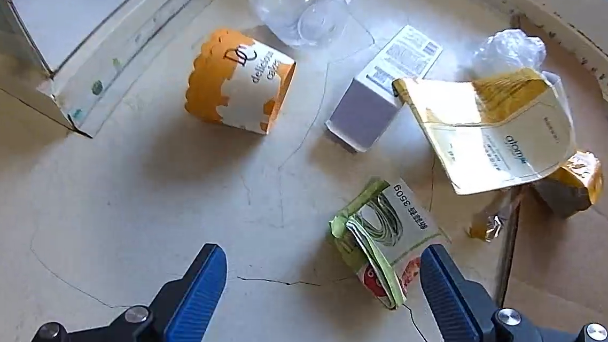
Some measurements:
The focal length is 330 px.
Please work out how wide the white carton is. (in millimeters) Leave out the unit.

34

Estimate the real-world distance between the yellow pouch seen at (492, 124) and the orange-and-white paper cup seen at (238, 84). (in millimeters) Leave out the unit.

159

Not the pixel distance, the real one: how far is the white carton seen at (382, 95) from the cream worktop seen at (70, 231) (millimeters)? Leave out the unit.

217

